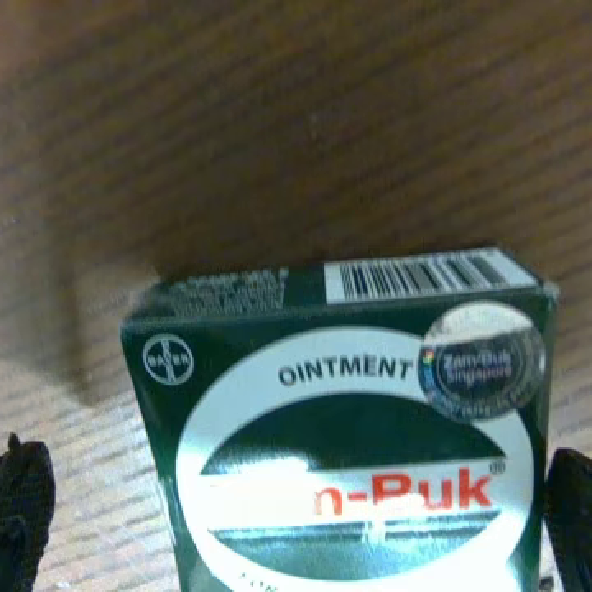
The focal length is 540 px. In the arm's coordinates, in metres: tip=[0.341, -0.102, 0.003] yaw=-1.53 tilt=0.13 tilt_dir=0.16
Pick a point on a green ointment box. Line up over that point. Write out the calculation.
Green ointment box: pixel (341, 379)
Where the gripper would land: (296, 489)
Offset right in the picture: about 0.007 m
Offset up in the picture: about 0.027 m
Picture right, in the arm's axes = (cos(yaw), sin(yaw)) = (cos(-1.53), sin(-1.53)) = (0.041, -0.999)
Picture up, in the arm's axes = (-sin(yaw), cos(yaw)) = (0.999, 0.041)
Move = offset right * picture right + offset up * picture up = 0.007 * (0.041, -0.999) + 0.027 * (0.999, 0.041) = (0.027, -0.006) m
Target = tip + move = (0.341, -0.102) + (0.027, -0.006) = (0.368, -0.108) m
Length of the move = sqrt(0.027^2 + (-0.006)^2) = 0.028 m
Lined up before the move (within 0.02 m)? 0.028 >= 0.02, so no
